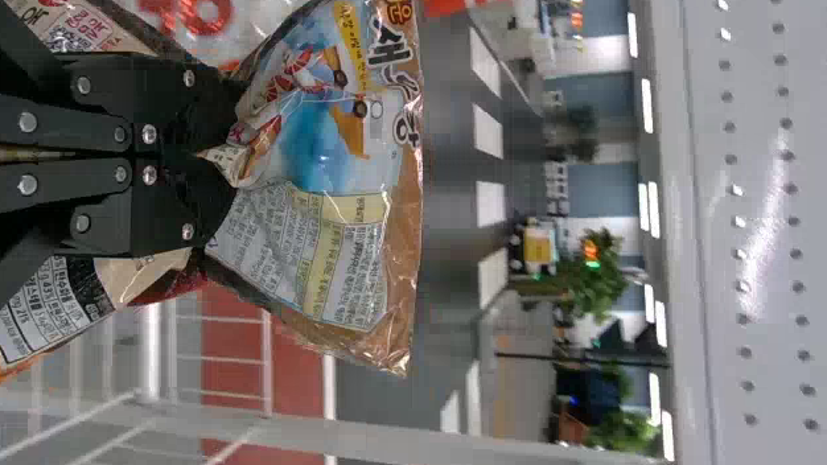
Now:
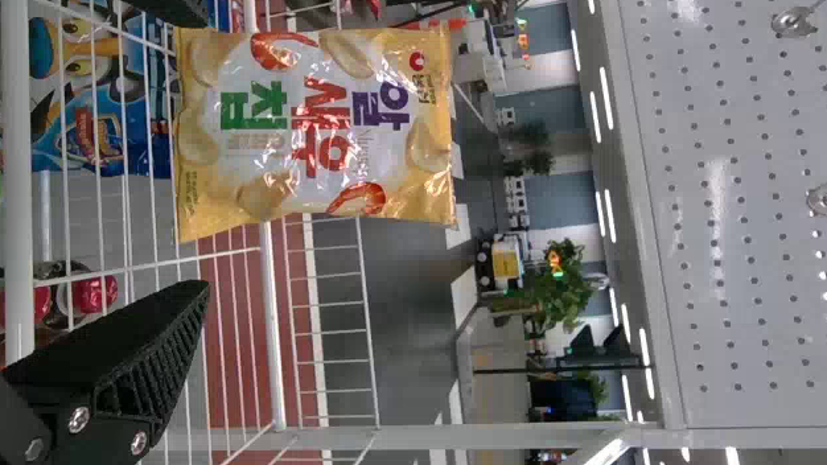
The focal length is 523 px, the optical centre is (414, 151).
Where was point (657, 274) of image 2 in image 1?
[688, 228]
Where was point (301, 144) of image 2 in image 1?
out of view
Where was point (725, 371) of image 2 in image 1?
[792, 399]
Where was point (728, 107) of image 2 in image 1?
out of view
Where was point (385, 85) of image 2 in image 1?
out of view
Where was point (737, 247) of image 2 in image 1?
out of view
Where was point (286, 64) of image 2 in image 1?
out of view
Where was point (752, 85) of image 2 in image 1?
out of view
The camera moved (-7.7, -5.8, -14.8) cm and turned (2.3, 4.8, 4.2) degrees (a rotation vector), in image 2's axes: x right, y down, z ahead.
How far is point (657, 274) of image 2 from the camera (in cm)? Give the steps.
In image 1: (688, 228)
Lens distortion: small
Without the rotation = (688, 228) rotated by (-2.3, -4.8, -4.2) degrees = (641, 228)
Disparity in y = 228 - 274 = -46 px
Pixels from centre = 228 - 151 = 77 px
Depth = (focal length × move down - pixels from centre × move ahead) / disparity = (523 × (-5.8) - 77 × (-14.8)) / (-46) = (-3033.4 - (-1139.6)) / (-46) = -1893.8 / (-46) = 41.2 cm
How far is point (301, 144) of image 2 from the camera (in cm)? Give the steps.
In image 1: out of view, so can't triangulate
Depth ≈ 41.1 cm
